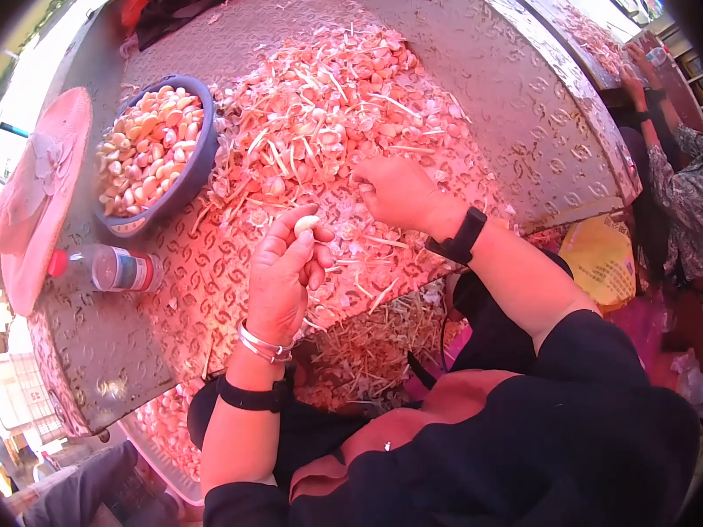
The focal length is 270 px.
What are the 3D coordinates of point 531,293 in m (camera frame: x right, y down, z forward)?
(0.196, 0.030, 0.246)

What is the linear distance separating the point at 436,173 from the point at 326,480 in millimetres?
453

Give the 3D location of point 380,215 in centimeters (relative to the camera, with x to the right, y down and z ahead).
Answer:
(3.3, -5.5, 30.4)

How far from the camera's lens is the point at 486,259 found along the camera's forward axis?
0.853ft

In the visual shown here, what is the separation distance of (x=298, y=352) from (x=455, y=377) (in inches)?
20.66

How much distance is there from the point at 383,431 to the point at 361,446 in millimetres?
34

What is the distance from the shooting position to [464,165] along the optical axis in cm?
40.0

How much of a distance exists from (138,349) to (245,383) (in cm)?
26.1

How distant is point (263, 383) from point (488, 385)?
0.224 m

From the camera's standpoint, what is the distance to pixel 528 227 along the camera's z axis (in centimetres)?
36.5

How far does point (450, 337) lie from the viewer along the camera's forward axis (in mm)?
705

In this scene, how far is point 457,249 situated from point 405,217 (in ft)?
0.221

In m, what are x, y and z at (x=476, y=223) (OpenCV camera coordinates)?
(0.130, -0.042, 0.258)

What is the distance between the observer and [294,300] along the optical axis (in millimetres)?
243

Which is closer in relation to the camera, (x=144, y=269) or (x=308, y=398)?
(x=144, y=269)

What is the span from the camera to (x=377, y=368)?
0.698 meters

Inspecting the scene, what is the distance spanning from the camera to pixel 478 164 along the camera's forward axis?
0.402 meters

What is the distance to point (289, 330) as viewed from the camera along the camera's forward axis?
258 mm

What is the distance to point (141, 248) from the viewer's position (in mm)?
384
